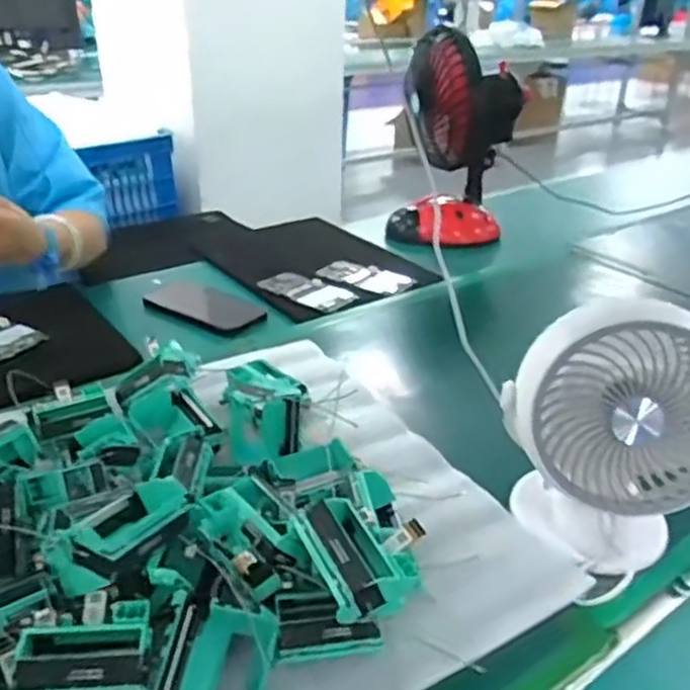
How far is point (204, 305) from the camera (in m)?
0.909
